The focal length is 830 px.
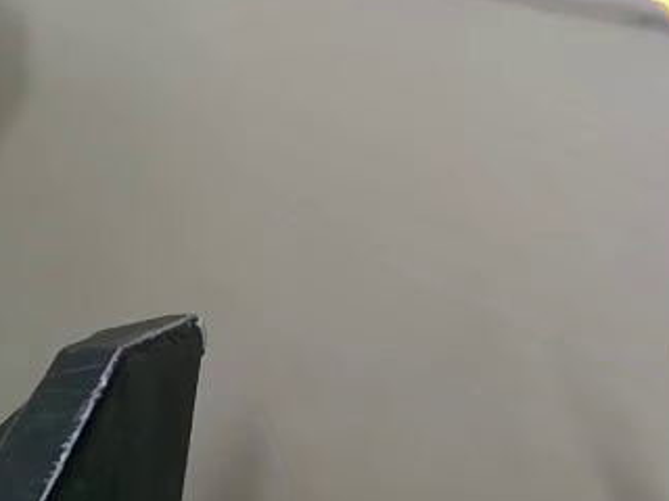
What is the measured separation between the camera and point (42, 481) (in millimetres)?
62

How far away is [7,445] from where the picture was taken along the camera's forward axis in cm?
6.6

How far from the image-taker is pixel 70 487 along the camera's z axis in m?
0.063

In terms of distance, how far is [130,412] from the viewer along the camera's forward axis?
7.6cm

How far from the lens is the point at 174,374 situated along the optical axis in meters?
0.091

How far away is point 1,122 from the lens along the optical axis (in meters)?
0.184

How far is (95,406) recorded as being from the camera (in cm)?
7.0

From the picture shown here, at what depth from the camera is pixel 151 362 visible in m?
0.083
